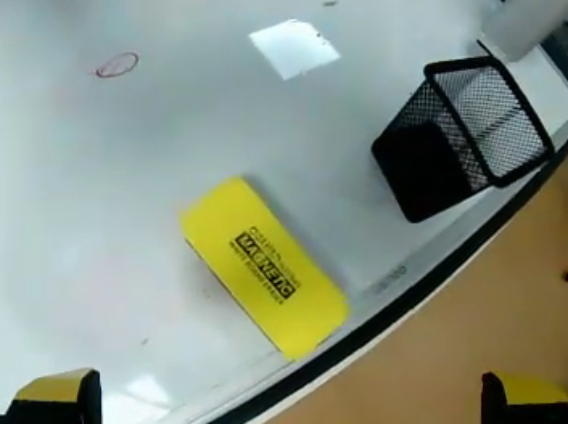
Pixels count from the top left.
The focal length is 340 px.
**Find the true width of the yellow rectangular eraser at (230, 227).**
Around 1.9 in

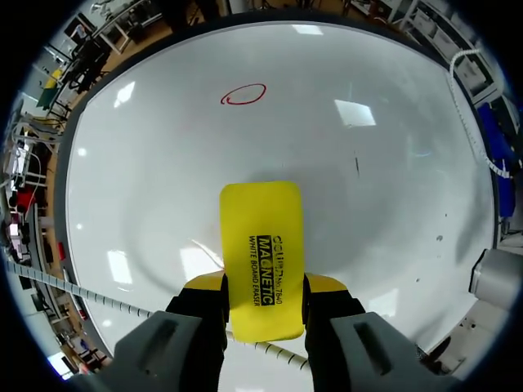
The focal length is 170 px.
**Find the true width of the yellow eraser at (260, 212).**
Around 1.7 in

